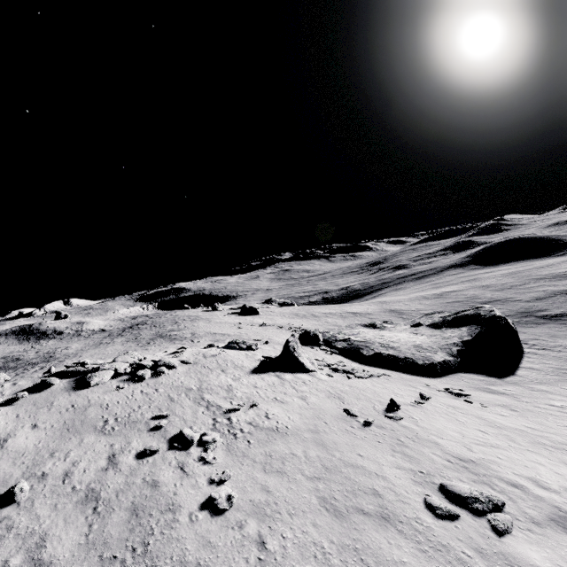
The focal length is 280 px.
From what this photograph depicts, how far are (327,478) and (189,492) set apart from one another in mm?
5392

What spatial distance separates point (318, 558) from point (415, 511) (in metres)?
4.10

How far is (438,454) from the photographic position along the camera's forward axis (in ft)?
44.5

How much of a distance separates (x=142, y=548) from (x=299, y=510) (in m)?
5.02

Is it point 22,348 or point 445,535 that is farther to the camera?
point 22,348

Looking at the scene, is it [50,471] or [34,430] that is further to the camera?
[34,430]

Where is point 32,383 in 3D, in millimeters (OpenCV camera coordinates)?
(-15241, 6048, 17203)

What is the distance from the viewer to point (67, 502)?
9.88 m

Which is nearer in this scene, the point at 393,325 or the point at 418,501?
the point at 418,501

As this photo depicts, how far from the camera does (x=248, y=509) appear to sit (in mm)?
9930

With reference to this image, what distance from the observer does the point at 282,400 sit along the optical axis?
18.2 m

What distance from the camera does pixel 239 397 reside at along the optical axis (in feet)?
59.6

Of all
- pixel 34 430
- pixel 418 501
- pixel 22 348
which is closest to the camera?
pixel 418 501

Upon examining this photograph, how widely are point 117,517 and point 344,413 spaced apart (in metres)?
12.0

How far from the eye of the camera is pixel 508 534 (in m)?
9.31

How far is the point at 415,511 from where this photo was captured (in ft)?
33.1

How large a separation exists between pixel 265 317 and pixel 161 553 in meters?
57.4

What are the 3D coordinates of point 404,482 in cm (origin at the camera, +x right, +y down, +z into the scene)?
(492, 809, 1153)

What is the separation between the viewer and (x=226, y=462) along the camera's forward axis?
12.3m

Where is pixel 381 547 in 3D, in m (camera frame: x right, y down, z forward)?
(3.00, 8.10, 8.68)

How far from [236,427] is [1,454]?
968 centimetres

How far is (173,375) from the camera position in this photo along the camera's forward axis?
20609mm

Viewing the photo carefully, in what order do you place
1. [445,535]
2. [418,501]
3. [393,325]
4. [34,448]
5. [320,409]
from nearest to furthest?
[445,535], [418,501], [34,448], [320,409], [393,325]
